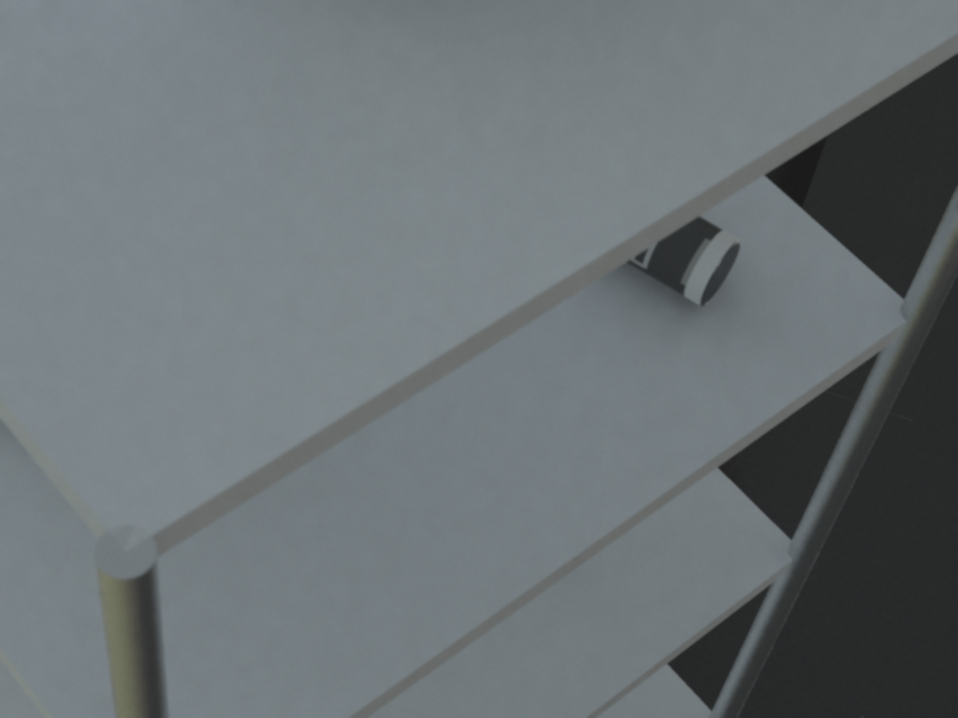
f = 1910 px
Input: Which sits closer to the camera, the spot at pixel [822, 364] or the spot at pixel [899, 22], in this frame? Reply in plain English.
Output: Between the spot at pixel [899, 22] and the spot at pixel [822, 364], the nearer to the camera turns out to be the spot at pixel [899, 22].
Input: What's the camera depth reading for the spot at pixel [757, 449]? No need to be exact. Reply in plain English.
Output: The spot at pixel [757, 449] has a depth from the camera of 124 cm.
Input: What's the depth to the spot at pixel [702, 624]? No need to be exact. Reply in plain English.
Output: Looking through the camera, the spot at pixel [702, 624] is about 77 cm away.
Input: The spot at pixel [499, 451] — depth? No need to be exact. Reply in plain English.
Output: The spot at pixel [499, 451] sits 61 cm from the camera.
Input: depth from camera for the spot at pixel [860, 1]
No need to be exact. Reply in plain English.
Output: The distance from the camera to the spot at pixel [860, 1] is 50 cm.
Input: Distance of the spot at pixel [592, 110] from the lens? No need to be exact. Reply in plain English.
Output: The spot at pixel [592, 110] sits 47 cm from the camera.
Input: The spot at pixel [702, 624] and the spot at pixel [860, 1]: distance? No need to be exact. Reply in plain English.
Output: The distance separating the spot at pixel [702, 624] and the spot at pixel [860, 1] is roughly 34 cm.
Input: Could you work out the distance between the spot at pixel [822, 364] and the spot at pixel [499, 451]? No need to be exact. Reply in plain English.
Output: Straight-line distance, the spot at pixel [822, 364] to the spot at pixel [499, 451]: 12 cm.
